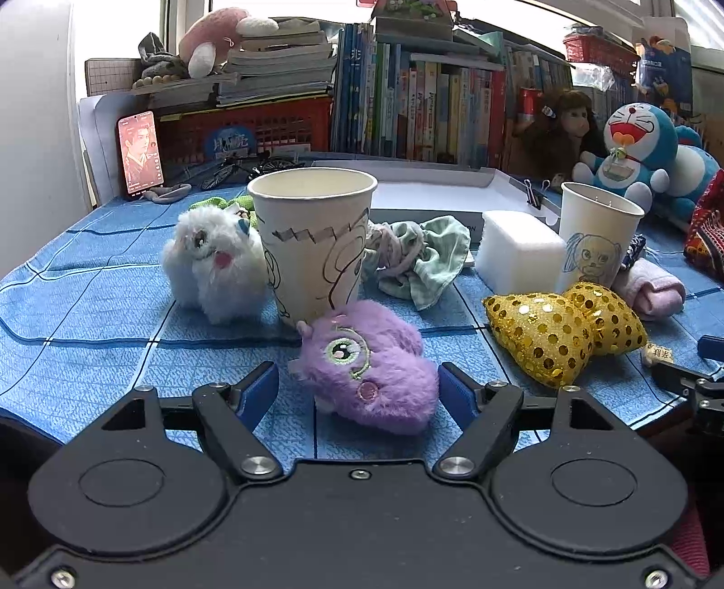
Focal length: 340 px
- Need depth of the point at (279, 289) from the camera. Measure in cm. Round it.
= 20
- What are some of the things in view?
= Paper cups, plush toys, books, a phone, a sponge, cloths, baskets and a gold sequined bow
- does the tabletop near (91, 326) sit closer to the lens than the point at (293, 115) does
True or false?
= true
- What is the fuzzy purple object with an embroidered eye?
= It is a small plush toy.
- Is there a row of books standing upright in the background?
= Yes, there is.
